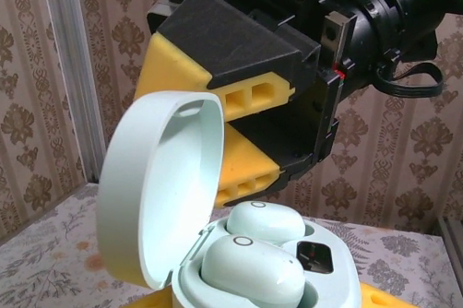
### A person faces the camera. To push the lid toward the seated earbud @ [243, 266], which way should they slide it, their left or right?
left

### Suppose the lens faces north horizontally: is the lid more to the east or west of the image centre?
west

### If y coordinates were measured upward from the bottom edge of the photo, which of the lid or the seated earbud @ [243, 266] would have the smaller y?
the seated earbud

